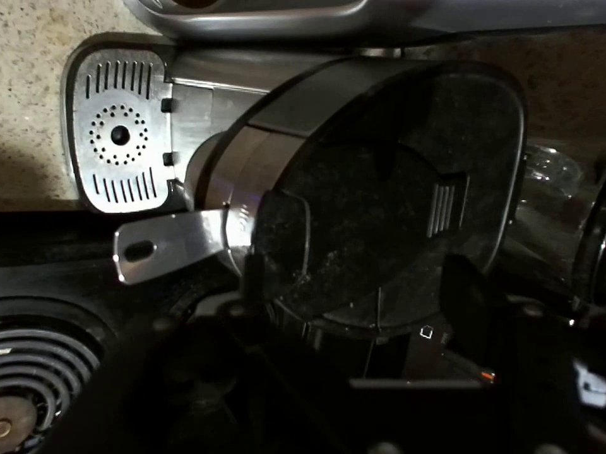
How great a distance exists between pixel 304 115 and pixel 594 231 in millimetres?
289

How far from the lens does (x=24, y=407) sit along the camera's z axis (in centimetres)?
39.8

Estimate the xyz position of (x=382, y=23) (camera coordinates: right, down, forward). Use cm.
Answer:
(4.4, -11.5, 26.6)

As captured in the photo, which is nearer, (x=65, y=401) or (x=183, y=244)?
(x=65, y=401)

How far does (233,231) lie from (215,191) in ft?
0.086

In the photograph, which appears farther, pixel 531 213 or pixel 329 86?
pixel 531 213

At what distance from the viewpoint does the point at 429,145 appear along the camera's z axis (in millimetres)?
243

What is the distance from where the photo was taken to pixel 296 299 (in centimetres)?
22.0

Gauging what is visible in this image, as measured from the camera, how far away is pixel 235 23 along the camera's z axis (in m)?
0.359

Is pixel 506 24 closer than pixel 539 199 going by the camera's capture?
Yes

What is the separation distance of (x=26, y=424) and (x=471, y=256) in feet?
1.329

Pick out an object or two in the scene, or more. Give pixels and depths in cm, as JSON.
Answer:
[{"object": "coffee machine", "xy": [214, 94], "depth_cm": 40.2}, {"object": "dark rounded lid", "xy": [365, 182], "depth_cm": 22.3}, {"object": "drip tray", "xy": [118, 135], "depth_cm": 44.2}]

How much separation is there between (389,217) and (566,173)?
0.235 metres

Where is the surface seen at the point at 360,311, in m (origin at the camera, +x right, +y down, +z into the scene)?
(0.031, 0.046, 0.255)

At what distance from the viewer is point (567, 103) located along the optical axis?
555 mm

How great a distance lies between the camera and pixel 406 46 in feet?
0.995

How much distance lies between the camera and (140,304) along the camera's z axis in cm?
45.7

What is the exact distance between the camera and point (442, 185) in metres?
0.258
